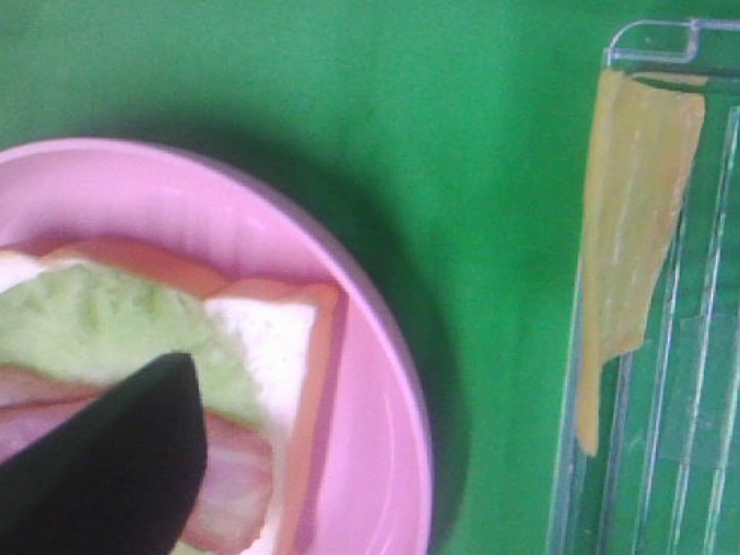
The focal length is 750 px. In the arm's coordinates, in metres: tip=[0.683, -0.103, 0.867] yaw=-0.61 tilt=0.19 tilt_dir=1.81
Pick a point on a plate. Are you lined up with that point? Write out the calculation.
Plate: pixel (71, 188)
Where the gripper would land: (507, 202)
Gap right in the picture ≈ -0.149 m
Gap up in the picture ≈ -0.002 m
Picture right, in the arm's axes = (cos(yaw), sin(yaw)) = (cos(-0.61), sin(-0.61)) = (0.820, -0.573)
Picture up, in the arm's axes = (-sin(yaw), cos(yaw)) = (0.573, 0.820)
Move = gap right × picture right + gap up × picture up = -0.149 × (0.820, -0.573) + (-0.002) × (0.573, 0.820) = (-0.123, 0.084) m
New position = tip + move = (0.683, -0.103) + (-0.123, 0.084) = (0.560, -0.019) m
Distance to move = √((-0.123)² + 0.084²) = 0.149 m
Lined up (within 0.02 m)? 0.149 ≥ 0.02, so no
